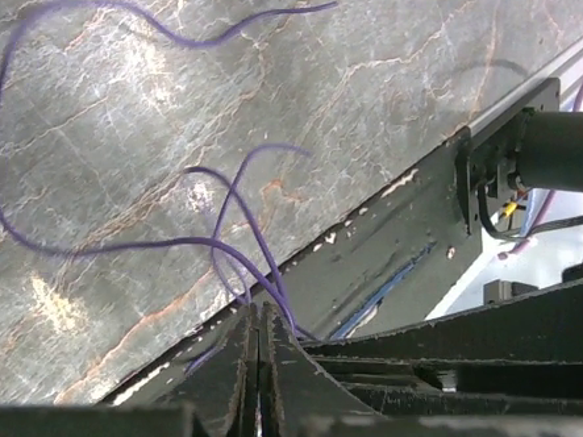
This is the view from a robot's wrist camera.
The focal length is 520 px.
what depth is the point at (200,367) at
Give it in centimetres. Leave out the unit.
9.6
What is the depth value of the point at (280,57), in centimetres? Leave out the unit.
23.4
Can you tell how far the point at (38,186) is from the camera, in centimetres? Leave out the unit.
16.1
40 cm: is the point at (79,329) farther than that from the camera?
no
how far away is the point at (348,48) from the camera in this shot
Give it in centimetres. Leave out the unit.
27.0
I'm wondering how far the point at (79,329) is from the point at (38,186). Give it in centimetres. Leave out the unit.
5.3
